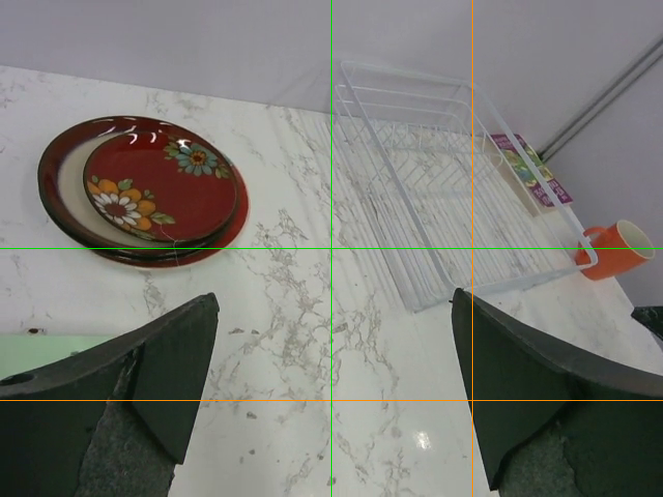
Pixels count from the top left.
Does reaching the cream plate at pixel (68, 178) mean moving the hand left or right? Left.
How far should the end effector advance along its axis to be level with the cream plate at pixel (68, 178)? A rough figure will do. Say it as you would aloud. Twenty-four centimetres.
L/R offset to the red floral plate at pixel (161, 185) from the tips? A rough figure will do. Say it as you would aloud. Twenty centimetres left.
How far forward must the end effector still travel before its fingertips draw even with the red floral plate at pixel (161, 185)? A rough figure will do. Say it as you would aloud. Twenty-seven centimetres.
